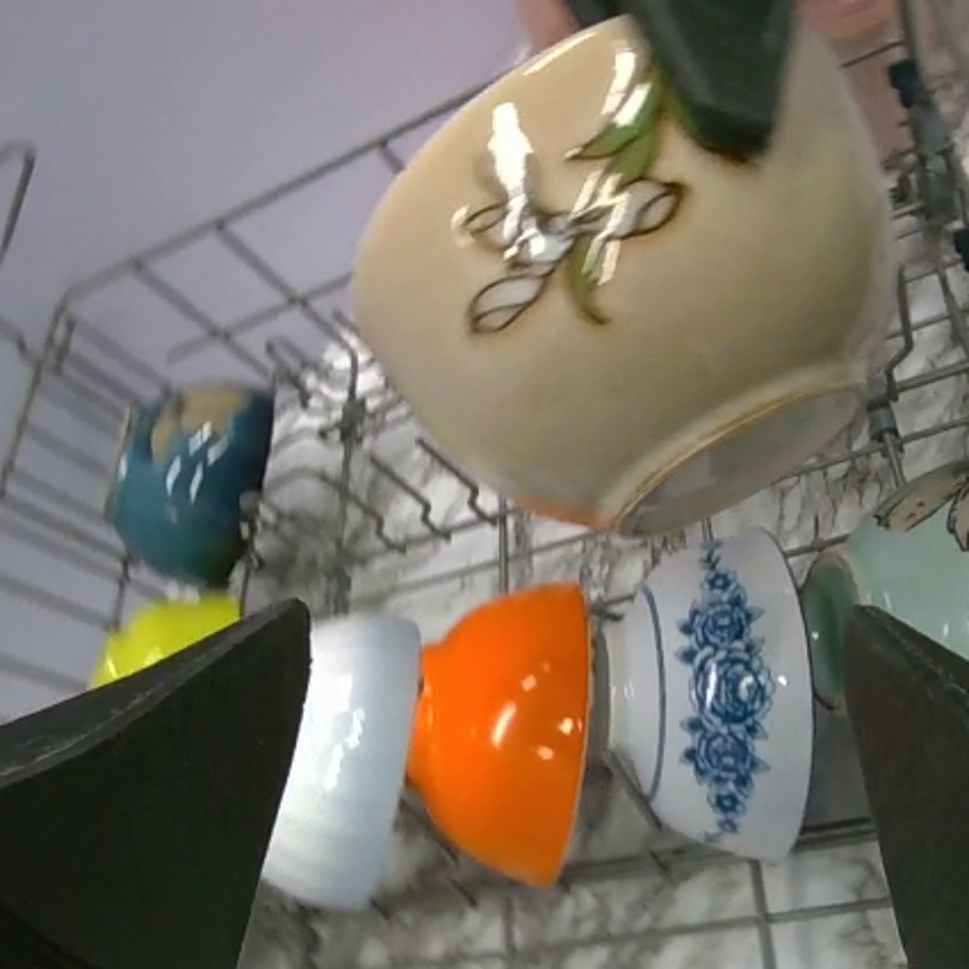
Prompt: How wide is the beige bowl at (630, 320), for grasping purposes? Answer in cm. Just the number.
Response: 10.2

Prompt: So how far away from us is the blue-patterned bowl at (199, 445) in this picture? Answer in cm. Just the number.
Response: 46.0

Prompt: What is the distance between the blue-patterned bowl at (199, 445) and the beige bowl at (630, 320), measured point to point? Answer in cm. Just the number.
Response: 37.9

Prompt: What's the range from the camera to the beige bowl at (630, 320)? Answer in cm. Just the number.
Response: 14.9

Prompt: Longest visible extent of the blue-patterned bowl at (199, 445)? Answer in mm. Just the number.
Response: 104

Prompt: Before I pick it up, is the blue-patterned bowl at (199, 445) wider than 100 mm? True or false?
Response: false

